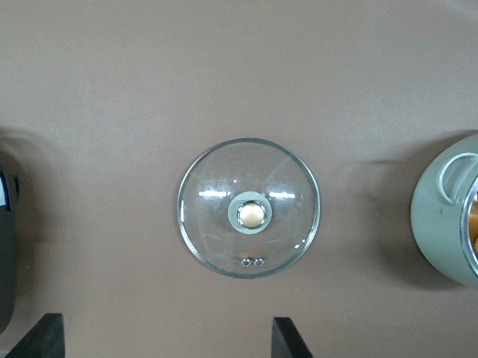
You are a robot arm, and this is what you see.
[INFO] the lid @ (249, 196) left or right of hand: right
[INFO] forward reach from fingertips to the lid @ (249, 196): 410 millimetres
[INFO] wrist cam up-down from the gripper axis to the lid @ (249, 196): 36 millimetres up
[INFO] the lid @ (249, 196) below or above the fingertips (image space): above
